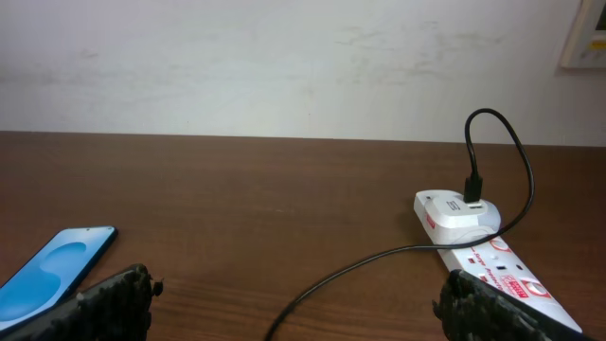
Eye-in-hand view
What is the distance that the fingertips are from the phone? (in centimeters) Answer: 35
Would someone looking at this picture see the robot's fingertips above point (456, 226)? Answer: no
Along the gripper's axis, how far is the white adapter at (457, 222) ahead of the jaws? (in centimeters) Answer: 19
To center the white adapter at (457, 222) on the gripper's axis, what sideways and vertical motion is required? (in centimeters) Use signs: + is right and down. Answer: [16, 11]
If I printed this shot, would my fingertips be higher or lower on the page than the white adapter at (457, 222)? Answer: lower
